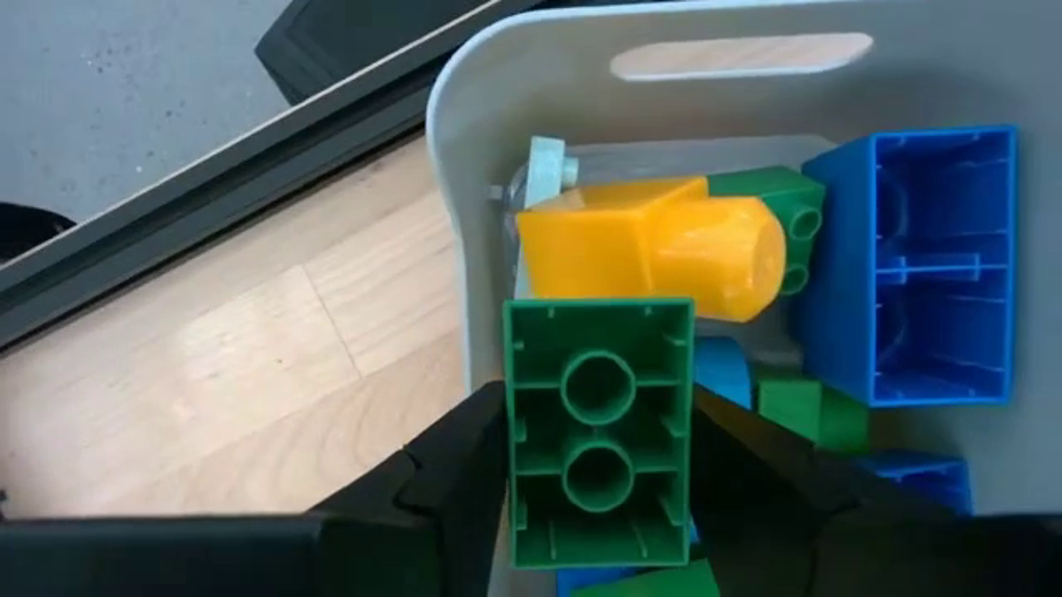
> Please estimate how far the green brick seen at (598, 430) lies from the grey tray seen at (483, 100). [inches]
2.9in.
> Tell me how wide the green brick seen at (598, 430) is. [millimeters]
30mm.
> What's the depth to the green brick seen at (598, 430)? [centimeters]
9.5cm.
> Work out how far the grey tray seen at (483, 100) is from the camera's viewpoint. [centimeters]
11.7cm.
